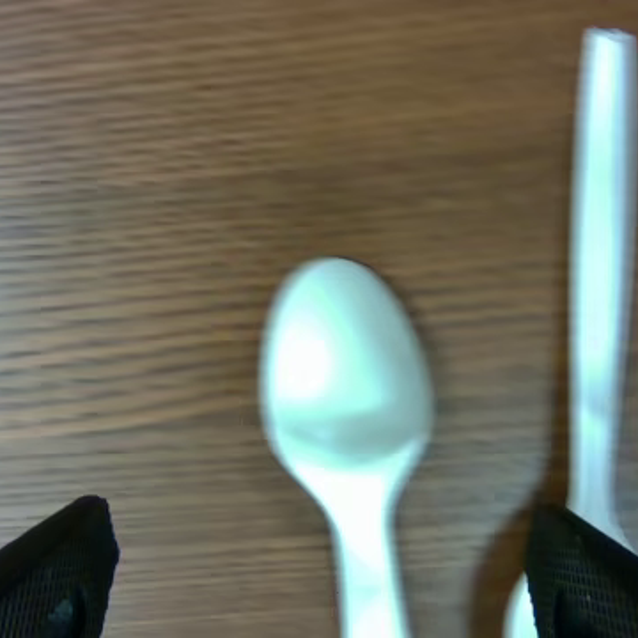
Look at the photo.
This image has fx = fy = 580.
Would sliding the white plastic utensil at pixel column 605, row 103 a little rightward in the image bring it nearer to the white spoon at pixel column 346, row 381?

No.

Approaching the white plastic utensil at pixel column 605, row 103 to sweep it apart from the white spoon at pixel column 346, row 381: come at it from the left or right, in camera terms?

Left.

